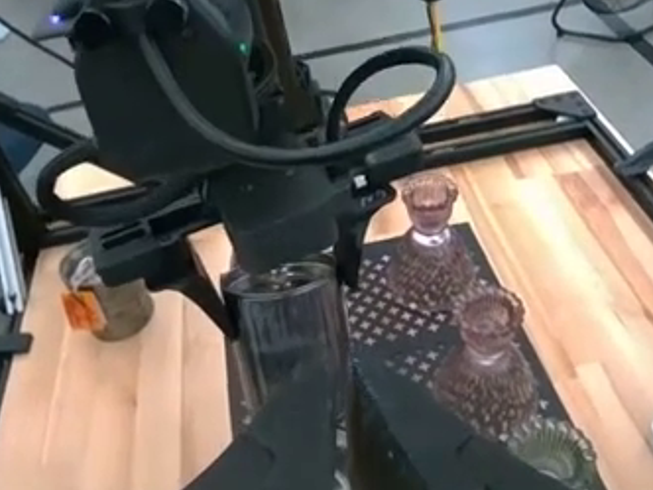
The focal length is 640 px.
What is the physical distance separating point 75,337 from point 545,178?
0.587m

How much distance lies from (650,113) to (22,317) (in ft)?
7.283

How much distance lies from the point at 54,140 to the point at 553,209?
58.3 cm

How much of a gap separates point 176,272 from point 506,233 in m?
0.495

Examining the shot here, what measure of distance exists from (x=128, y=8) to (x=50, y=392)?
1.803ft

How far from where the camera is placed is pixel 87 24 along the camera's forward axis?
207mm

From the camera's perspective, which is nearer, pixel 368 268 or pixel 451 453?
pixel 451 453

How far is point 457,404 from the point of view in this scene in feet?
1.339

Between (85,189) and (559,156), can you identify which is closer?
(559,156)

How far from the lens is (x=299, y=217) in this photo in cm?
28.3

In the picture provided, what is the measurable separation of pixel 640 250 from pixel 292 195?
1.762 ft

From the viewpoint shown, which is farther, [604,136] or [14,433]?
[604,136]

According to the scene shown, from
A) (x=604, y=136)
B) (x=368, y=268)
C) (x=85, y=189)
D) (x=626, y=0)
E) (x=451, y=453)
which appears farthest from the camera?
(x=626, y=0)

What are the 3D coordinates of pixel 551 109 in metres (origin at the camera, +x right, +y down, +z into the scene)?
(0.295, -0.178, 0.870)

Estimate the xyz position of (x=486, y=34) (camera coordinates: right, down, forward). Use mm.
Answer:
(692, -913, 2864)

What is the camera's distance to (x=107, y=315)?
2.170 feet

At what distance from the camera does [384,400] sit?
84 mm

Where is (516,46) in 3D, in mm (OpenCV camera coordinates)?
(788, -828, 2758)

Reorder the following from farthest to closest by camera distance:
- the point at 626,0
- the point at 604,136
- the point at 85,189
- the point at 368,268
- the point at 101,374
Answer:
the point at 626,0, the point at 85,189, the point at 604,136, the point at 101,374, the point at 368,268

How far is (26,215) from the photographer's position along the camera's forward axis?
0.799 m

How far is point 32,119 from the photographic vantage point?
0.710 metres

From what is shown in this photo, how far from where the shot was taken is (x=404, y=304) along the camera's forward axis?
0.499 metres

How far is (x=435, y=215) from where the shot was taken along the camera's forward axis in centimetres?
45.2
